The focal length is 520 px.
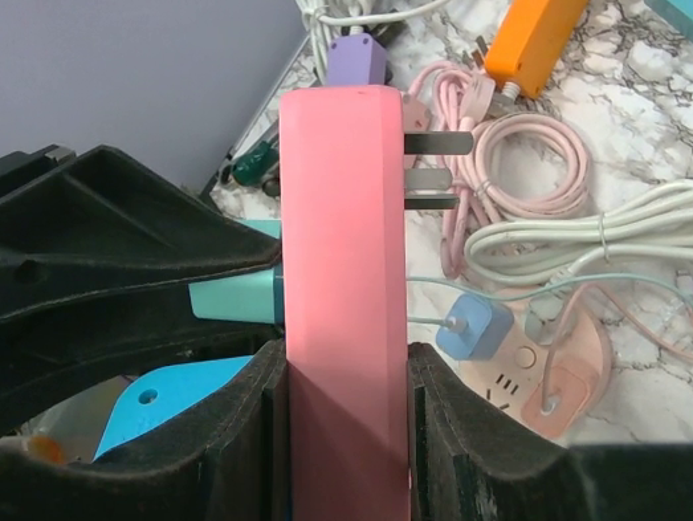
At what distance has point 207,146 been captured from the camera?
739 mm

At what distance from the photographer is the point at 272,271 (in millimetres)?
193

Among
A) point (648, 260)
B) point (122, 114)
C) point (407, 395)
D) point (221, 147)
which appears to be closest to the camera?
point (407, 395)

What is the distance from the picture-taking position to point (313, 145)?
0.126 metres

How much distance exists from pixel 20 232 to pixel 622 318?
1.123 feet

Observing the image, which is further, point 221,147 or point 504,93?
point 221,147

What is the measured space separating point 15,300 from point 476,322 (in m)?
0.249

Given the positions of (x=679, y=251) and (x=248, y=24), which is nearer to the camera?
(x=679, y=251)

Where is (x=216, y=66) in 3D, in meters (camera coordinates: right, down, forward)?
(-0.164, -0.246, 0.680)

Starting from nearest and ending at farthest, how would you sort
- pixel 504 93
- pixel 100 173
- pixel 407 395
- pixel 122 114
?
pixel 407 395 < pixel 100 173 < pixel 504 93 < pixel 122 114

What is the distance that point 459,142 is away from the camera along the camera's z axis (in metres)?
0.143

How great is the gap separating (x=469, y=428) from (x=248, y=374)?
0.171 ft

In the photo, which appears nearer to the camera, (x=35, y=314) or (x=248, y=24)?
(x=35, y=314)

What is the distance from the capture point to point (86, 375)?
192 mm

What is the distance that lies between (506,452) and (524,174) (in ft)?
1.258

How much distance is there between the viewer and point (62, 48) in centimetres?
58.7

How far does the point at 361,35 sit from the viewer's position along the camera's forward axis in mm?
499

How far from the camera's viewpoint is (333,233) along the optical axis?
12.6cm

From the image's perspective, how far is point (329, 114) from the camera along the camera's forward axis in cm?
12.6

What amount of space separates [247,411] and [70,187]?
138 mm

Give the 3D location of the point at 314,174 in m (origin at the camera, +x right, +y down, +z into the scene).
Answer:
(-0.007, -0.020, 0.126)

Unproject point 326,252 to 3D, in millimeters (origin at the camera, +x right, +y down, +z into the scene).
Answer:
(-5, -2, 126)

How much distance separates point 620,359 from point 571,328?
4.6cm
